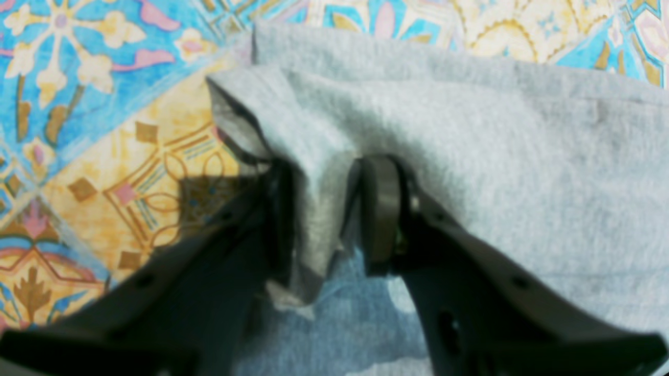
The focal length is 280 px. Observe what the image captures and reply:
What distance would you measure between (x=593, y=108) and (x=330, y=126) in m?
0.123

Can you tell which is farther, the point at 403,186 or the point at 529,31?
the point at 529,31

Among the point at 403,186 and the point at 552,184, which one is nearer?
the point at 403,186

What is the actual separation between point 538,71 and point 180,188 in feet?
0.556

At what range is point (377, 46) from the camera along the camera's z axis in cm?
11.8

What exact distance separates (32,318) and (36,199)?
5.0cm

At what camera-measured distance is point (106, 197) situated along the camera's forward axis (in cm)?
11.5

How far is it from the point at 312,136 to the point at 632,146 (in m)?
0.151

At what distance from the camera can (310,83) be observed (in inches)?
4.29

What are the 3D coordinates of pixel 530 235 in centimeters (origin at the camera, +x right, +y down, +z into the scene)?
(8.7, 2.0, 12.8)

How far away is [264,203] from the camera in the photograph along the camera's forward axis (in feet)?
0.302

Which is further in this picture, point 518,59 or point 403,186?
point 518,59

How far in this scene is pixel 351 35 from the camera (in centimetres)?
11.7

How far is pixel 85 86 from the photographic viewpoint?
10.9 centimetres

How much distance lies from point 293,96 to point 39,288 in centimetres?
13.1

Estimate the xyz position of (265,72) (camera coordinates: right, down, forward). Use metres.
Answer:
(-0.028, -0.044, 0.106)

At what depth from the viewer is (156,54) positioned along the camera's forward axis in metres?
0.111

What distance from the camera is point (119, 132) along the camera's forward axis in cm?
11.2

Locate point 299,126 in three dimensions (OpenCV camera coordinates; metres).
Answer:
(-0.015, -0.024, 0.107)

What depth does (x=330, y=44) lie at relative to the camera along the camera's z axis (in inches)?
4.49

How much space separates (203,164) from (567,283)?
0.588ft
